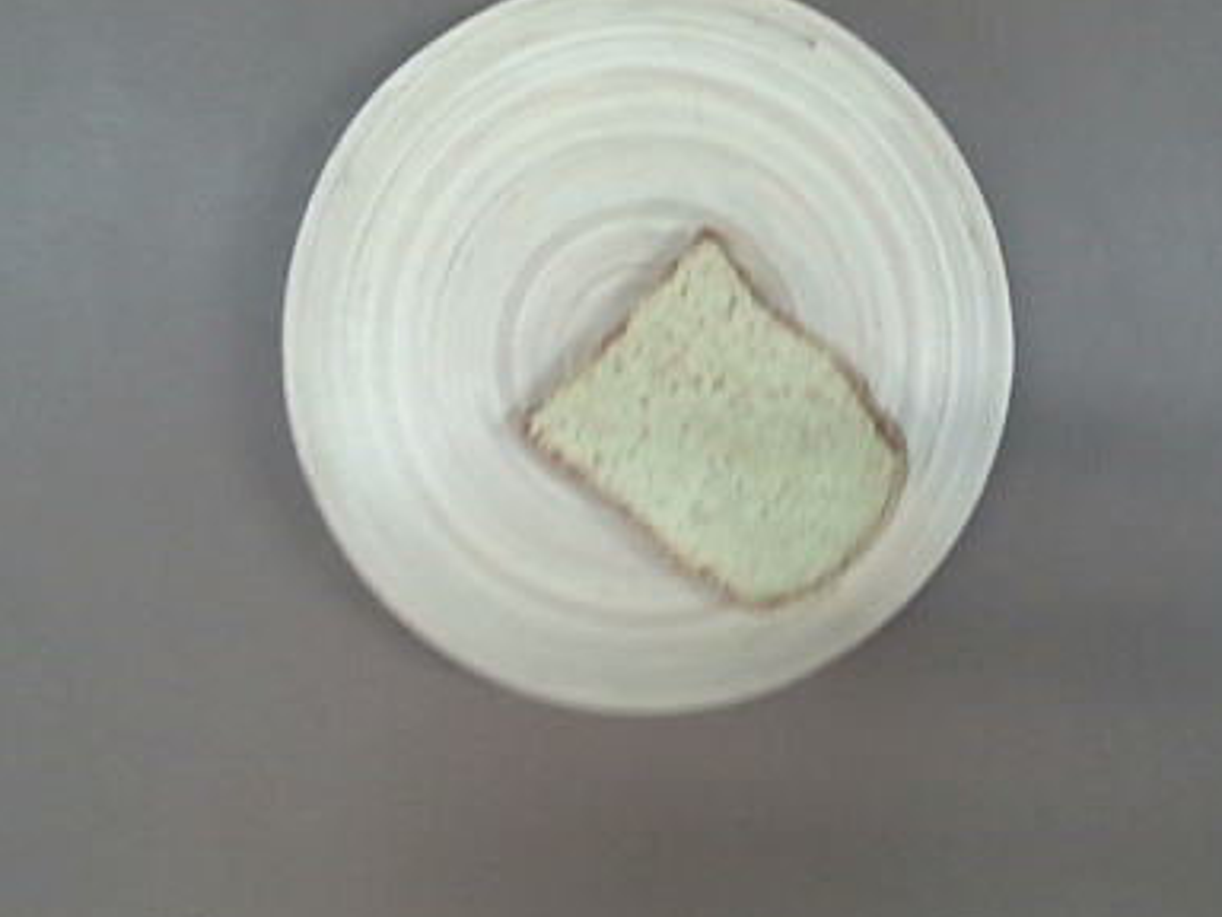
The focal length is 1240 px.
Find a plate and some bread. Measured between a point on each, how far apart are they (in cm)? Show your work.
Plate: pixel (599, 119), depth ≈ 50.4 cm
Bread: pixel (711, 421), depth ≈ 52.2 cm
Difference in the image plane ≈ 13.1 cm
Depth difference = 52.2 - 50.4 = 1.8 cm
Straight-line distance = sqrt(difference in the image plane^2 + depth difference^2) = sqrt(13.1^2 + 1.8^2) = 13.2 cm
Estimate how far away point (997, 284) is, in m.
0.512
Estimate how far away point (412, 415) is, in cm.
52.0
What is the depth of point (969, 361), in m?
0.522
